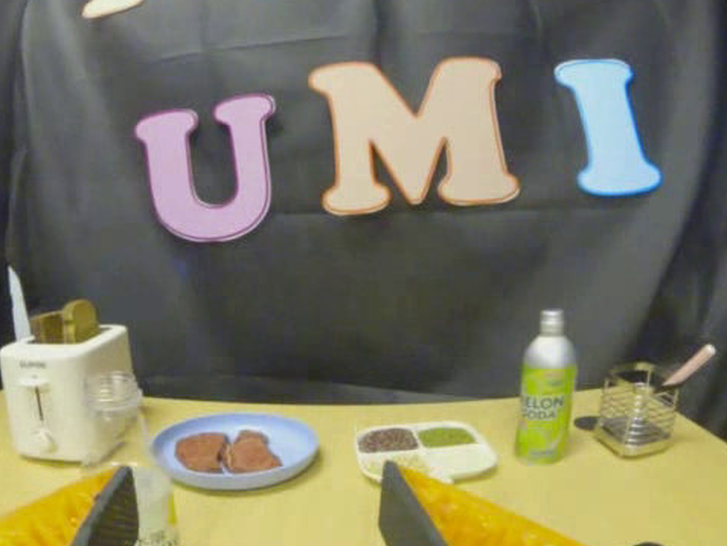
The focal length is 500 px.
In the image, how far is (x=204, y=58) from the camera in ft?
3.238

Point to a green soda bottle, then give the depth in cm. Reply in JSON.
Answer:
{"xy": [544, 389], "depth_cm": 51.3}

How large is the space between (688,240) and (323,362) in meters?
0.771

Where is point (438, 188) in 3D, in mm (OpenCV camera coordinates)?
(140, -175, 899)

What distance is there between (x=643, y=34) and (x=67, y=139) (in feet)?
4.554

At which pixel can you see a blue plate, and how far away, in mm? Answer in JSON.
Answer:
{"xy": [290, 440], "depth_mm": 596}

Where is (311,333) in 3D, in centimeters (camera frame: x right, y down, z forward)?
(-9.7, 13.3, 95.3)

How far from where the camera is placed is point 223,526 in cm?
41.4

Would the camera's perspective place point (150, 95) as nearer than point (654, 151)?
No

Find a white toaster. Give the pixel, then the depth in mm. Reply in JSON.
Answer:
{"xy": [64, 400], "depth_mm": 523}

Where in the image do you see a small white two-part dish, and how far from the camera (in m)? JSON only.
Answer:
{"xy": [425, 449], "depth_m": 0.554}

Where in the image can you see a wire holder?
(637, 414)

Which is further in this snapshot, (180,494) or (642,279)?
(642,279)

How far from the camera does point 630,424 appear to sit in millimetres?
515

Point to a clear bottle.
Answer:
(150,519)

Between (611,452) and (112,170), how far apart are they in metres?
1.140

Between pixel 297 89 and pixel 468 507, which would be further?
pixel 297 89

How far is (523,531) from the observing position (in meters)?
0.101

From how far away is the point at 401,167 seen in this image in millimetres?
907

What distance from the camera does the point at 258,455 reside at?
54.4 cm

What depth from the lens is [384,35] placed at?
3.006 feet

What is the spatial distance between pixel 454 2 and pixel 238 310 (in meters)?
0.865

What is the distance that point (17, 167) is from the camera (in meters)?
1.084
